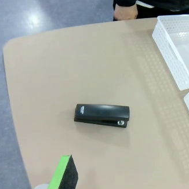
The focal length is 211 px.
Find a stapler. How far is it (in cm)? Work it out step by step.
Position in the image: (102, 115)
Endpoints: (75, 112), (129, 117)
Span in pixels = √((129 - 75)² + (117 - 112)²) = 54 px
True span ≈ 11.3 cm
Depth = focal length × true span / span in pixels = 211 × 11.3 / 54 = 44.2 cm
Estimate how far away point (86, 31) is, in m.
0.561
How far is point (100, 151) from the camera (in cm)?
44.5
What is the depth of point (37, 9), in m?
1.686
